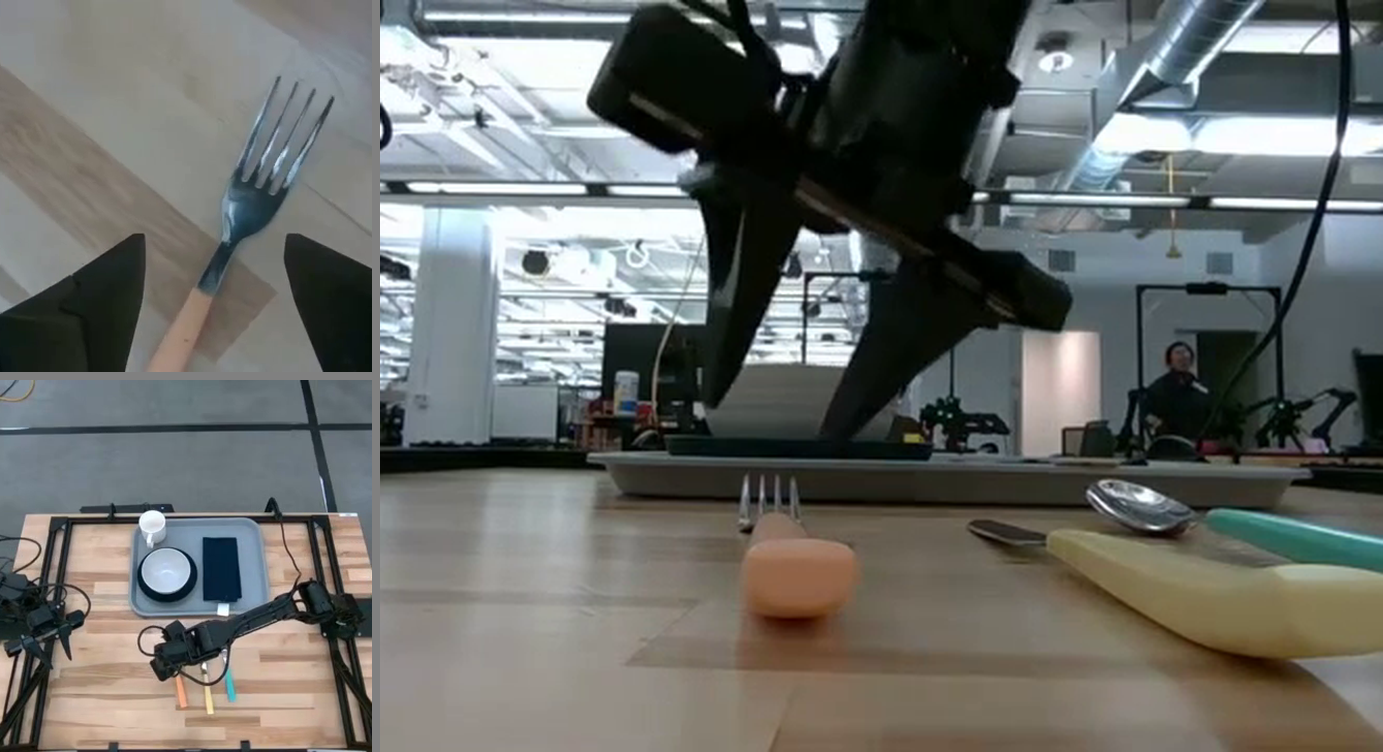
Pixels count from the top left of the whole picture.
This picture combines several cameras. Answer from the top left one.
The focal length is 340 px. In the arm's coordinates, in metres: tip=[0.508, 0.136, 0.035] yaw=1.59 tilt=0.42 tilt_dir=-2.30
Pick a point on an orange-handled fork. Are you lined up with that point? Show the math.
Orange-handled fork: pixel (266, 154)
Where the gripper would land: (236, 226)
Gap right in the picture: about 0.012 m
Gap up in the picture: about 0.031 m
Picture right, in the arm's axes = (cos(yaw), sin(yaw)) = (cos(1.59), sin(1.59)) = (-0.019, 1.000)
Picture up, in the arm's axes = (-sin(yaw), cos(yaw)) = (-1.000, -0.019)
Move = gap right * picture right + gap up * picture up = 0.012 * (-0.019, 1.000) + 0.031 * (-1.000, -0.019) = (-0.031, 0.011) m
Target = tip + move = (0.508, 0.136) + (-0.031, 0.011) = (0.477, 0.147) m
Length of the move = sqrt((-0.031)^2 + 0.011^2) = 0.033 m
Lined up (within 0.02 m)? 0.033 >= 0.02, so no
